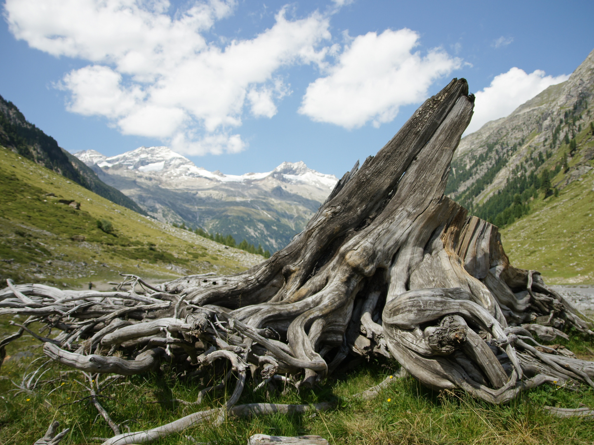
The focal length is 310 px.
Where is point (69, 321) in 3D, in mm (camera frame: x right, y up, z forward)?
(-4674, -2053, 6604)

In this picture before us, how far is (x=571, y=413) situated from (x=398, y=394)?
7.33 feet

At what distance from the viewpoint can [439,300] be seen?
5195mm

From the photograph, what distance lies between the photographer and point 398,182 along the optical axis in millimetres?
8729

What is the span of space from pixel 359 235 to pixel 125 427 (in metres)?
5.66

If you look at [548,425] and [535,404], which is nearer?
[548,425]

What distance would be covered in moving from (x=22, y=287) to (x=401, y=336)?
314 inches

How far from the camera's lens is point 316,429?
165 inches

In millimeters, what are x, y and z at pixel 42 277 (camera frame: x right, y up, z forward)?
(-17282, -3788, 21833)

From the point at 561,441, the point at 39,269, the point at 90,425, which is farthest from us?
the point at 39,269

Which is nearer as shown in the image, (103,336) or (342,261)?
(103,336)

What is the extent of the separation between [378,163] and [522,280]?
261 inches

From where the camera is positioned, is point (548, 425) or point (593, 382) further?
point (593, 382)

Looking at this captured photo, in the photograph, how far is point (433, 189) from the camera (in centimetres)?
822

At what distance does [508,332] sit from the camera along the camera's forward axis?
538 cm

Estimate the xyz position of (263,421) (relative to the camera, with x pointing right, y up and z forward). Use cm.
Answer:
(-44, -265, 417)

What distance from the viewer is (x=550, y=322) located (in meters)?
8.99

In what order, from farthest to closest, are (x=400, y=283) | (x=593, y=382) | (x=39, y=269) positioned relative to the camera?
1. (x=39, y=269)
2. (x=400, y=283)
3. (x=593, y=382)

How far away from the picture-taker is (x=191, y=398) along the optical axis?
4.78m

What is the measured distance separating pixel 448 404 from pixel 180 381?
431 cm

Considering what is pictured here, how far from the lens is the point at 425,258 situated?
7764 millimetres

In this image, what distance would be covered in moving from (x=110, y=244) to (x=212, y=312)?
5233 centimetres

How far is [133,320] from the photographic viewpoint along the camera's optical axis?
659cm
